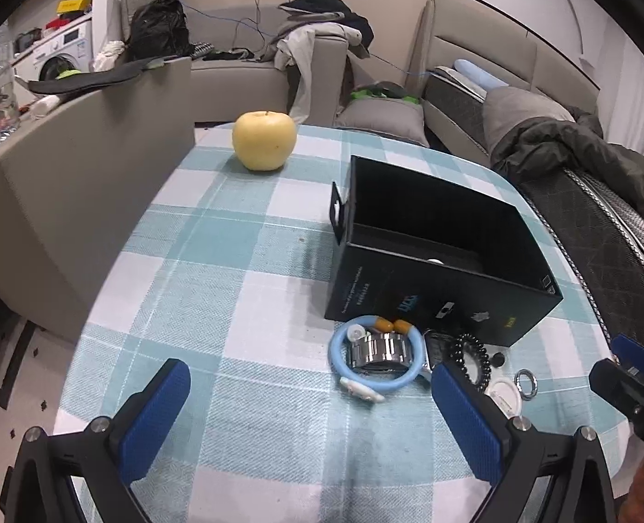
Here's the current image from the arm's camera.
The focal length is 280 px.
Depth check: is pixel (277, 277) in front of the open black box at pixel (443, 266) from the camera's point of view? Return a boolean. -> false
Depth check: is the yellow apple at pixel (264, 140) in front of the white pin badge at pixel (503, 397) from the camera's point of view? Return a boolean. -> false
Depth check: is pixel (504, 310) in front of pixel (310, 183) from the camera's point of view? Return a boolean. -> true
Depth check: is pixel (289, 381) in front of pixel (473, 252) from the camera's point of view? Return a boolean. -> true
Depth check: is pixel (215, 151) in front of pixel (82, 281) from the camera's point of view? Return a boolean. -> false
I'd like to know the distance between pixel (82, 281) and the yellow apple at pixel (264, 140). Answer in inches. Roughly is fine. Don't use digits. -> ten inches
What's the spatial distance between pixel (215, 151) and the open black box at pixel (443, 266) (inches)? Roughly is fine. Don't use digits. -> thirteen inches
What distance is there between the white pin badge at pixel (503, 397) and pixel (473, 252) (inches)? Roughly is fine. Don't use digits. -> six inches
